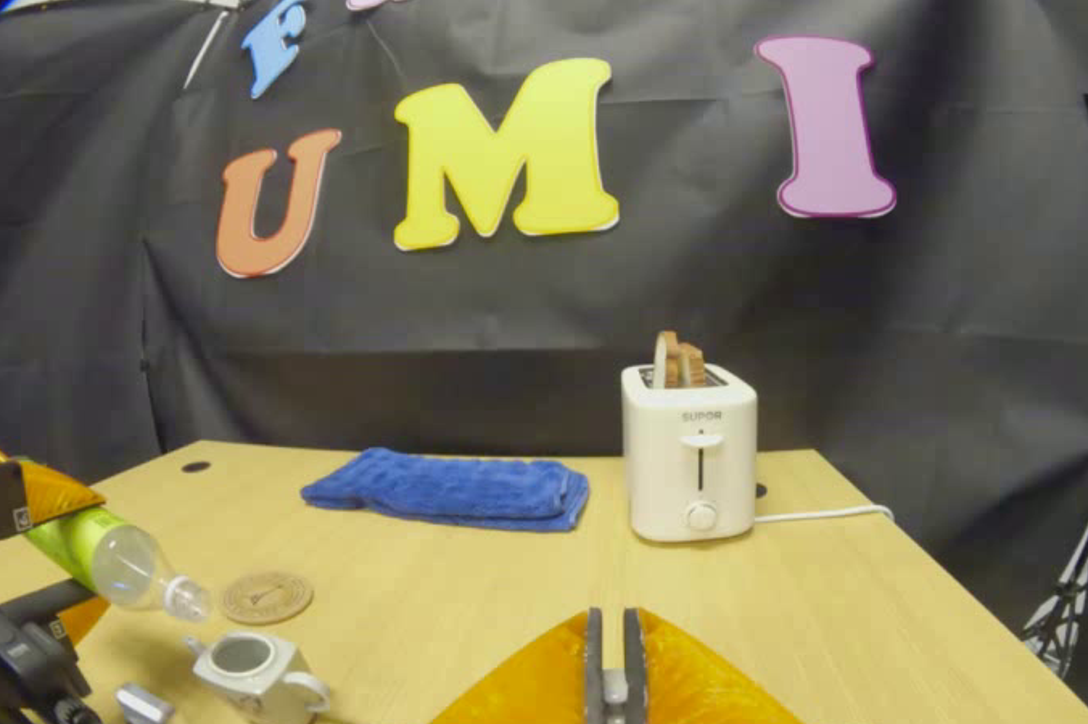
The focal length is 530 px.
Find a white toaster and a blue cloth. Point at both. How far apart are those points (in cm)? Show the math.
White toaster: pixel (688, 425), depth ≈ 46.7 cm
Blue cloth: pixel (488, 494), depth ≈ 60.6 cm
Offset across the image ≈ 22.8 cm
Depth offset = 60.6 − 46.7 = 13.9 cm
Distance = √(offset across the image² + depth offset²) = √(22.8² + 13.9²) = 26.7 cm
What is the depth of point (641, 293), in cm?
66.5
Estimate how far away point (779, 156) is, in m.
0.558
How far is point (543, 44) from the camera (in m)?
0.608
